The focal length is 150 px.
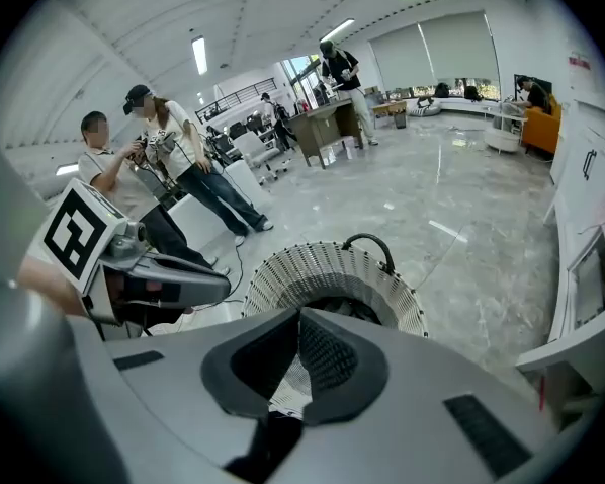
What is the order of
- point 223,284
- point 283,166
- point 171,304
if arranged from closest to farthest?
point 171,304 < point 223,284 < point 283,166

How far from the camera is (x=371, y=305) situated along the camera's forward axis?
473mm

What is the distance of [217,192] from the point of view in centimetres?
107.1

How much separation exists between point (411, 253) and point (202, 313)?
144.1cm

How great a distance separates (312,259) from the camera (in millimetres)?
466

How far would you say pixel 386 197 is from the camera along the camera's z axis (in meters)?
1.049

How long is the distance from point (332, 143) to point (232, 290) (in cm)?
214.9

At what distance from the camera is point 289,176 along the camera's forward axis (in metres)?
2.194

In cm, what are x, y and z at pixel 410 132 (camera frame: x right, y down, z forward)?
(181.1, -181.7, 189.2)

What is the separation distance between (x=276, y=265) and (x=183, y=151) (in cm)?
109.1

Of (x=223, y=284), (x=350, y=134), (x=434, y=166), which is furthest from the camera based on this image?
(x=350, y=134)

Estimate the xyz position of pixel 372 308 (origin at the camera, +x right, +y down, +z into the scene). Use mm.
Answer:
(243, 231, 482)

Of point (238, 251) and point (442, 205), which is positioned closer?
point (442, 205)

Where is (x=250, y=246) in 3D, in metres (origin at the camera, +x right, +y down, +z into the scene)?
(-0.462, 0.042, 1.316)

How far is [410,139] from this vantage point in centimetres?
169.2

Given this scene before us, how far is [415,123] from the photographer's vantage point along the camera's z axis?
7.242 ft

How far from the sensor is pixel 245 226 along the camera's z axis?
1.495m

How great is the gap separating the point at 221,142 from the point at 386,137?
382.4 cm

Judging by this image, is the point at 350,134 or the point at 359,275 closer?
the point at 359,275

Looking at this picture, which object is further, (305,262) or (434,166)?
(434,166)

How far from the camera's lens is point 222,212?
1.270m

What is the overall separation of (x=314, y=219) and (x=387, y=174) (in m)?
0.845

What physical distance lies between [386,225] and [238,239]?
1.291 meters
